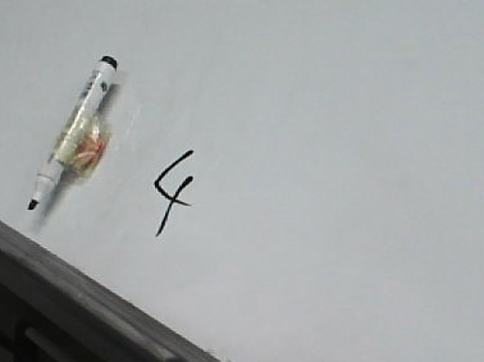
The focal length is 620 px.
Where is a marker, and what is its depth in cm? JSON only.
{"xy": [101, 77], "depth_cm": 46.0}
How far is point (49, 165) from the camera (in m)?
0.442
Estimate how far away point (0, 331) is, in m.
0.596
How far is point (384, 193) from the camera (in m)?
0.338
